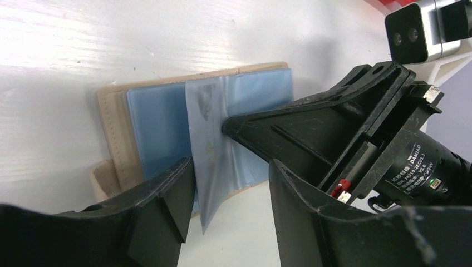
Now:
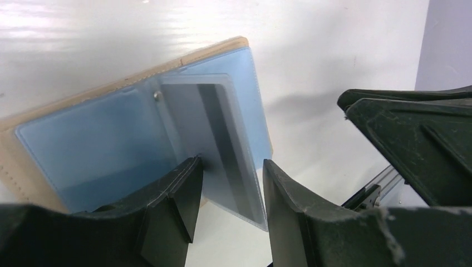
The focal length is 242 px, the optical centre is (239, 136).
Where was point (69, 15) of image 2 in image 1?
[178, 23]
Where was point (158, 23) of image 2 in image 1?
[230, 39]
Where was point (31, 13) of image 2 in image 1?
[158, 18]
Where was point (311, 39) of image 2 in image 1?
[335, 75]
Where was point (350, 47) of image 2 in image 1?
hidden
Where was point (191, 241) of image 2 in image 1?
on the gripper
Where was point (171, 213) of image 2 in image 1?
on the gripper
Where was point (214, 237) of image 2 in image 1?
[236, 226]
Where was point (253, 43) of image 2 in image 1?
[291, 68]
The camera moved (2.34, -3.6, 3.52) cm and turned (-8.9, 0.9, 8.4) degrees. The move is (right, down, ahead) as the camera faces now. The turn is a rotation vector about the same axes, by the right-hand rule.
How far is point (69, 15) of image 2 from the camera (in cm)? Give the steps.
In image 1: (178, 23)
Lens distortion: small
Without the rotation = (178, 23) rotated by (8.9, -0.9, -8.4) degrees = (148, -15)
Shift in x = 148 - 69 = 79 px
Pixels from centre = 148 - 239 = -91 px
Depth = (focal length * move right - pixels from centre * move ahead) / shift = (242 * 2.34 - (-91) * 3.52) / 79 = (566.28 - (-320.32)) / 79 = 886.6 / 79 = 11.2 cm
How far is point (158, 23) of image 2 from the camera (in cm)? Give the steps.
In image 1: (230, 39)
Lens distortion: small
Without the rotation = (230, 39) rotated by (8.9, -0.9, -8.4) degrees = (207, -5)
Shift in x = 207 - 158 = 49 px
Pixels from centre = 207 - 239 = -32 px
Depth = (focal length * move right - pixels from centre * move ahead) / shift = (242 * 2.34 - (-32) * 3.52) / 49 = (566.28 - (-112.64)) / 49 = 678.92 / 49 = 13.9 cm
